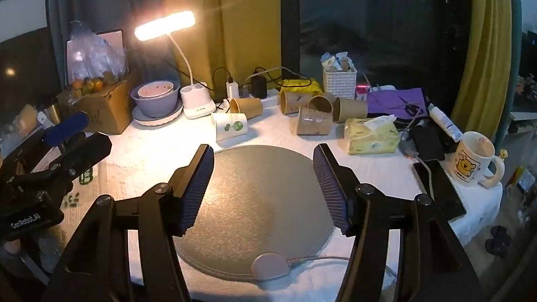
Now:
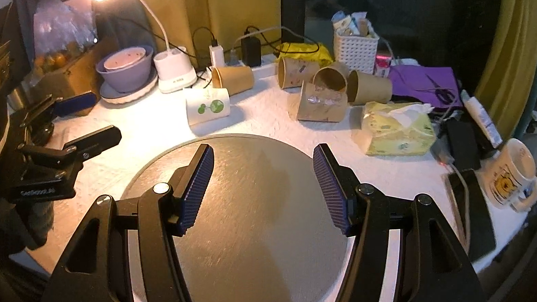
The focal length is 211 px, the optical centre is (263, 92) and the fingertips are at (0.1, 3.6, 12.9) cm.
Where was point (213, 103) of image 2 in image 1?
[235, 123]
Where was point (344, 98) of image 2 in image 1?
[330, 117]
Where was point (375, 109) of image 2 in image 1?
[353, 122]
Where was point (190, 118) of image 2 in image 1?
[218, 134]
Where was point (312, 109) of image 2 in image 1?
[307, 126]
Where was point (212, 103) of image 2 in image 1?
[234, 123]
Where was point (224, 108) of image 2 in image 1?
[243, 127]
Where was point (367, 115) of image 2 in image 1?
[347, 126]
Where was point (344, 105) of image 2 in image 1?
[330, 121]
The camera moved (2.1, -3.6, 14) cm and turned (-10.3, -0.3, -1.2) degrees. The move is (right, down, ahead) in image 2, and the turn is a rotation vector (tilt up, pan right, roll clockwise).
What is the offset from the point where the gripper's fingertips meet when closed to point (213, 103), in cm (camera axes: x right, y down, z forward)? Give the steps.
Match in image 1: (235, 123)
Lens distortion: small
With the camera's turn undone = (235, 123) rotated by (10.3, 0.3, 1.2) degrees = (236, 84)
Disparity in x = 236 - 213 = 23 px
Pixels from centre = 236 - 263 = -27 px
Depth = (focal length · move right - pixels from centre · move ahead) / disparity = (211 · 2.1 - (-27) · 14) / 23 = (443.1 - (-378)) / 23 = 821.1 / 23 = 35.7 cm
Right of the camera ≈ -8.7 cm
Down from the camera ≈ 2.0 cm
Offset = (right, down, depth) - fingertips = (-8.7, 2.0, 35.7) - (0.1, 3.6, 12.9) = (-8.8, -1.6, 22.8) cm
Between the fingers? no
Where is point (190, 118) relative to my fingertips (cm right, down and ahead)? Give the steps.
Match in image 1: (218, 134)
Lens distortion: small
With the camera's turn undone = (218, 134) rotated by (10.3, 0.3, 1.2) degrees = (220, 95)
Disparity in x = 220 - 190 = 30 px
Pixels from centre = 220 - 263 = -43 px
Depth = (focal length · move right - pixels from centre · move ahead) / disparity = (211 · 2.1 - (-43) · 14) / 30 = (443.1 - (-602)) / 30 = 1045.1 / 30 = 34.8 cm
Right of the camera ≈ -12.6 cm
Down from the camera ≈ 4.5 cm
Offset = (right, down, depth) - fingertips = (-12.6, 4.5, 34.8) - (0.1, 3.6, 12.9) = (-12.7, 0.9, 21.9) cm
Between the fingers? no
